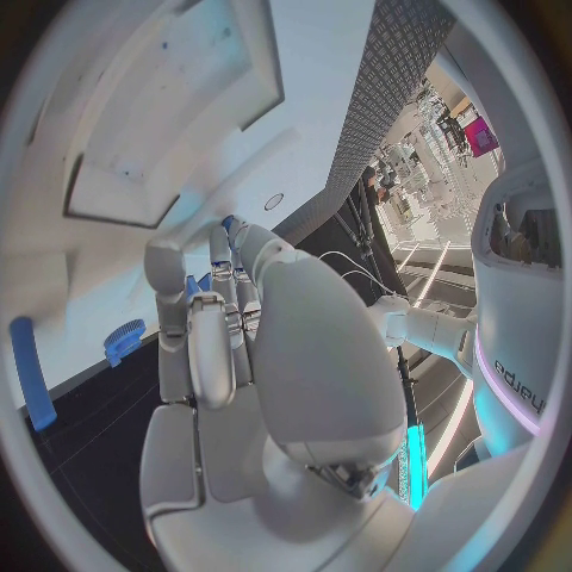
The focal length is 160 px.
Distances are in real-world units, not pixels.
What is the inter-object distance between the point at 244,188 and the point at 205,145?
63 millimetres

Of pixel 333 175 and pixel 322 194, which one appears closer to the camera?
pixel 333 175

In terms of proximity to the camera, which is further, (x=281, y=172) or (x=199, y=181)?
(x=281, y=172)

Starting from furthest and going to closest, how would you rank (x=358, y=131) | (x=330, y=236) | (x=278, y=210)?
(x=330, y=236)
(x=278, y=210)
(x=358, y=131)

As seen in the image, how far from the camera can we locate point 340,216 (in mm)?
644

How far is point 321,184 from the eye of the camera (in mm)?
206

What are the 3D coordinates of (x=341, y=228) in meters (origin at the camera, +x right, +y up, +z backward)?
(0.268, 0.200, -0.661)

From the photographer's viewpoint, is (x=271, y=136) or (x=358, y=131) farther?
(x=358, y=131)

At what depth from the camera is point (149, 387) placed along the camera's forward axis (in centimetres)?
54.6

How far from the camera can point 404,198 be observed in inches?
107.38

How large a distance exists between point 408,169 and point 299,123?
148.30 inches

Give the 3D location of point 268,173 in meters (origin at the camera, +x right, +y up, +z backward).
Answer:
(-0.009, 0.065, -0.107)

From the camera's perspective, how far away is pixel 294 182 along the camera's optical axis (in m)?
0.151

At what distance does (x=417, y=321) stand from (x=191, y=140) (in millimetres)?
533

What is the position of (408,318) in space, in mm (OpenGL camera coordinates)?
(366, -78, -371)

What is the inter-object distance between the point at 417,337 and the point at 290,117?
0.508 metres

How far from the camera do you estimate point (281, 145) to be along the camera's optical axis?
0.090 meters

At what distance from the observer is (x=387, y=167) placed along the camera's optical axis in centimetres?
253.5

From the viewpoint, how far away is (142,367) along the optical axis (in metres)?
0.555

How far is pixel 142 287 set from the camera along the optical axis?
4.36 inches

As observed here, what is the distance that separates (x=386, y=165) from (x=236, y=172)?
379.4cm

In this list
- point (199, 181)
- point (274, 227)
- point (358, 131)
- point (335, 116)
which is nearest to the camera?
point (199, 181)

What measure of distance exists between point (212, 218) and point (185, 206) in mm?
32
